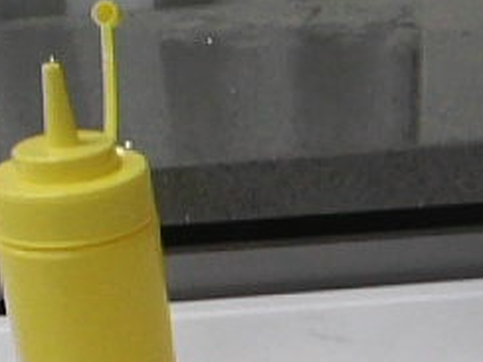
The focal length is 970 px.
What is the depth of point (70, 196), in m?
0.326
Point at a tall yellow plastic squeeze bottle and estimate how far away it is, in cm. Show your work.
Position in the image: (74, 222)
Endpoints: (4, 296), (162, 268)
Size in pixels = √((162 − 4)² + (296 − 268)²) = 160 px
True size ≈ 5.9 cm
Distance = focal length × true size ÷ size in pixels = 970 × 5.9 ÷ 160 = 35.8 cm
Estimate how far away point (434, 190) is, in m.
0.567
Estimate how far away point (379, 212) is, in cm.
59.7
